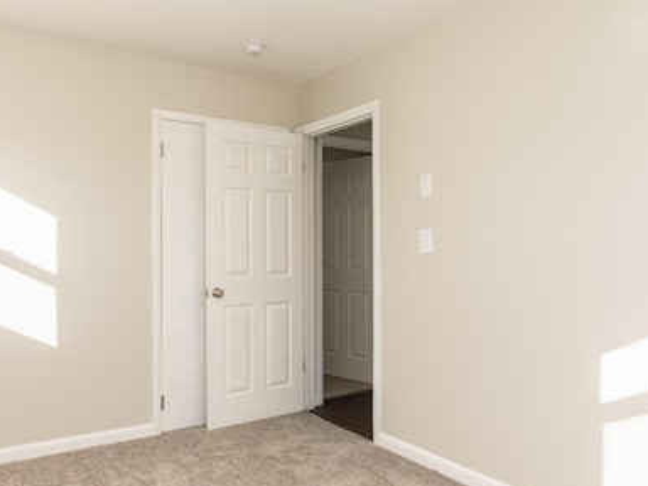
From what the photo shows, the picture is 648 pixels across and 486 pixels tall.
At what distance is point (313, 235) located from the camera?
418cm

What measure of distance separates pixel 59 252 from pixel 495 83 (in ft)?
8.31

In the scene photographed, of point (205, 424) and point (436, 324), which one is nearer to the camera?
point (436, 324)

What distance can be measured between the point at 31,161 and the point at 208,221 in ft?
3.62

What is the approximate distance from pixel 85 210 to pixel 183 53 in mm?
1156

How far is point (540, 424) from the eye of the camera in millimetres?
2495

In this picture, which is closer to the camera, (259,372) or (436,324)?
(436,324)

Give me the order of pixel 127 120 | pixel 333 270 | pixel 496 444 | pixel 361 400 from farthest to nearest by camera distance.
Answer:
1. pixel 333 270
2. pixel 361 400
3. pixel 127 120
4. pixel 496 444

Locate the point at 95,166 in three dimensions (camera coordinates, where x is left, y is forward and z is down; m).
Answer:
(1.39, 3.28, -0.46)

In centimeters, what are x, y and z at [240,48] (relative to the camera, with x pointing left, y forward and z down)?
(52, 341, -119)

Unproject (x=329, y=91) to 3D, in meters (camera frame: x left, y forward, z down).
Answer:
(-0.03, 3.87, -1.04)

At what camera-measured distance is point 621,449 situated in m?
2.20

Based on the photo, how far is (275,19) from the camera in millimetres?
3022

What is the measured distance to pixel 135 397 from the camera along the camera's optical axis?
3.39 meters

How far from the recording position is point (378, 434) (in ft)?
11.1

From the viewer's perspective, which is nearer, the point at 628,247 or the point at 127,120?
the point at 628,247

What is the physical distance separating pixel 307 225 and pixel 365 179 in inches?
50.4

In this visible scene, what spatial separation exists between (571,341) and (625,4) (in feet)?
4.48

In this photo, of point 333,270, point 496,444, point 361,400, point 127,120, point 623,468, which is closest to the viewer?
point 623,468

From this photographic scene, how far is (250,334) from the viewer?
12.5ft

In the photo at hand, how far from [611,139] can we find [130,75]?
270 cm

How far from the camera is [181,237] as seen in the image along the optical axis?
365 cm

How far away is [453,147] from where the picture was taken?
2.95 metres
